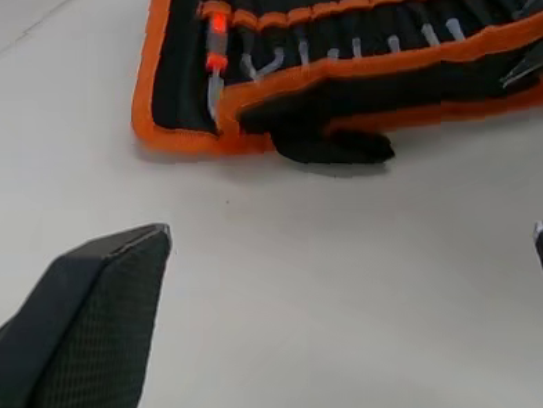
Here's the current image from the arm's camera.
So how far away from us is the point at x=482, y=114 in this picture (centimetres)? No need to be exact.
Its depth is about 23cm.

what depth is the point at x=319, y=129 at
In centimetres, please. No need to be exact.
The camera is 23cm from the point at x=319, y=129.

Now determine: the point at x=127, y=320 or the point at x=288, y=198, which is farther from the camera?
The point at x=288, y=198 is deeper.

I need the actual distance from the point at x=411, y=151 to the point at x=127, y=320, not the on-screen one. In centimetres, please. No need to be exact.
Just about 17cm.

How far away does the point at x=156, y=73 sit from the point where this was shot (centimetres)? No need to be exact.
It's about 26cm away.

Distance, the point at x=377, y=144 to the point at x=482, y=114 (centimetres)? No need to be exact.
That's roughly 5cm.

